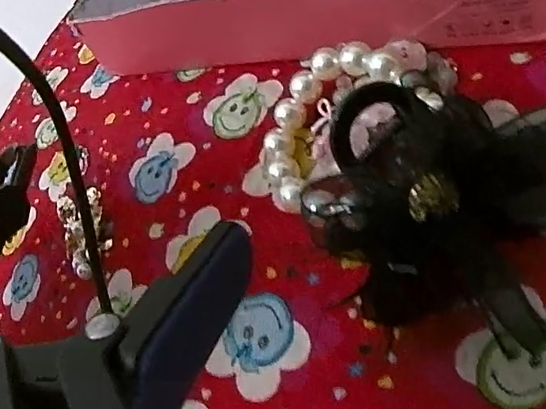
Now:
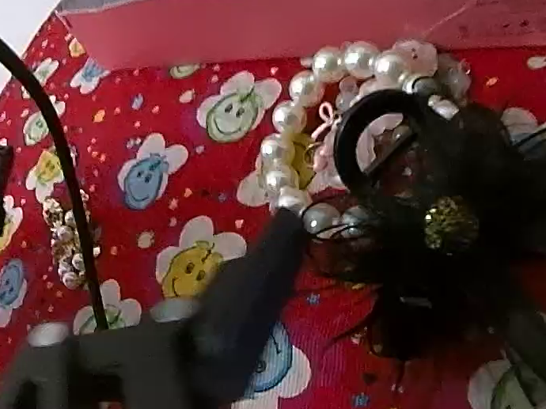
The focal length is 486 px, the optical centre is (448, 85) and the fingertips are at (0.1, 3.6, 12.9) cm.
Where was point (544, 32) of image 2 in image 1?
[524, 30]
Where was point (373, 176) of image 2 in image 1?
[366, 161]
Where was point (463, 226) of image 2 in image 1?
[444, 200]
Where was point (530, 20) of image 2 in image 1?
[511, 19]
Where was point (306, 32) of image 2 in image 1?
[304, 35]
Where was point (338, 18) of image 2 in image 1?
[333, 21]
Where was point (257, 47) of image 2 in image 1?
[259, 50]
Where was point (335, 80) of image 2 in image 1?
[331, 78]
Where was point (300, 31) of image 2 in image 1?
[298, 34]
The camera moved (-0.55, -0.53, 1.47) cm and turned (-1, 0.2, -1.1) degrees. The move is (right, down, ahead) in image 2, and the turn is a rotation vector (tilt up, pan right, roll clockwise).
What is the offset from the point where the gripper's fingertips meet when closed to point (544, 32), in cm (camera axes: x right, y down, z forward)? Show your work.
In image 1: (524, 30)
Lens distortion: small
Without the rotation = (524, 30) rotated by (1, -0.2, 1.1) degrees = (524, 23)
Disparity in x = 524 − 544 = -20 px
Pixels from centre = 524 − 448 = 76 px
Depth = (focal length × move right − pixels from centre × move ahead) ÷ disparity = (486 × (-0.55) − 76 × 1.47) ÷ (-20) = (-267.3 − 111.72) ÷ (-20) = -379.02 ÷ (-20) = 19.0 cm
Right of the camera = (x − centre x) × depth ÷ focal length = (544 − 448) × 19.0 ÷ 486 = 3.8 cm
Down from the camera = (y − centre y) × depth ÷ focal length = (32 − 85) × 19.0 ÷ 486 = -2.1 cm
From the fingertips = (right, down, depth) − fingertips = (3.8, -2.1, 19.0) − (0.1, 3.6, 12.9) = (3.7, -5.7, 6.1) cm
Would the fingertips close on that exact spot? no
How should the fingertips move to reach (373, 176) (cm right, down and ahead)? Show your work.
In image 1: (366, 161)
Lens distortion: small
Without the rotation = (366, 161) rotated by (1, -0.2, 1.1) degrees = (363, 151)
Disparity in y = 151 − 176 = -25 px
Pixels from centre = 151 − 85 = 66 px
Depth = (focal length × move down − pixels from centre × move ahead) ÷ disparity = (486 × (-0.53) − 66 × 1.47) ÷ (-25) = (-257.58 − 97.02) ÷ (-25) = -354.6 ÷ (-25) = 14.2 cm
Right of the camera = (x − centre x) × depth ÷ focal length = (373 − 448) × 14.2 ÷ 486 = -2.2 cm
Down from the camera = (y − centre y) × depth ÷ focal length = (176 − 85) × 14.2 ÷ 486 = 2.7 cm
From the fingertips = (right, down, depth) − fingertips = (-2.2, 2.7, 14.2) − (0.1, 3.6, 12.9) = (-2.3, -0.9, 1.3) cm
Would the fingertips close on that exact spot? maybe
